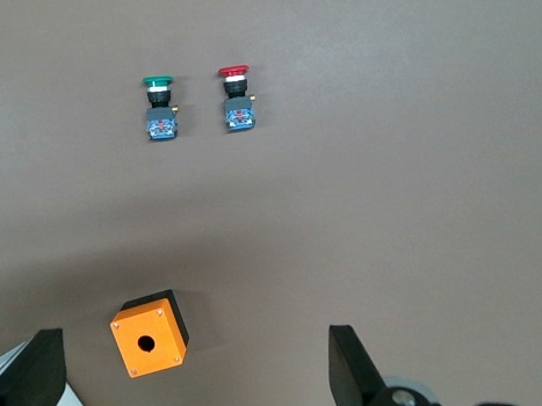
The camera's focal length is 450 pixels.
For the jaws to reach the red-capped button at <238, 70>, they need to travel 3cm to the right, 14cm up and 40cm forward.
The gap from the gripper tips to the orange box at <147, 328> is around 43cm.
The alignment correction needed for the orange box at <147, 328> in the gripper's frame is 8cm to the left and 18cm down.
